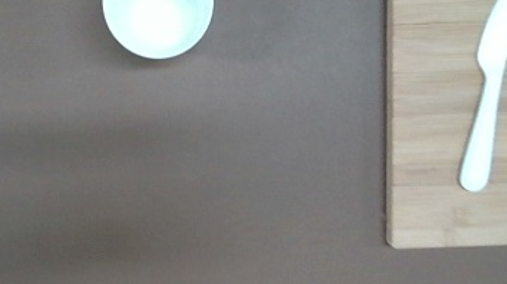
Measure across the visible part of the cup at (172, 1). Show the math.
Physical size ≈ 7.7 cm
Endpoints: (102, 1), (212, 1)
Apparent size = 212 − 102 = 110 px
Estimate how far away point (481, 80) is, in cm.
46.3
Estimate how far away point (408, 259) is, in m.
0.497
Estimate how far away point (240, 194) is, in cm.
49.2
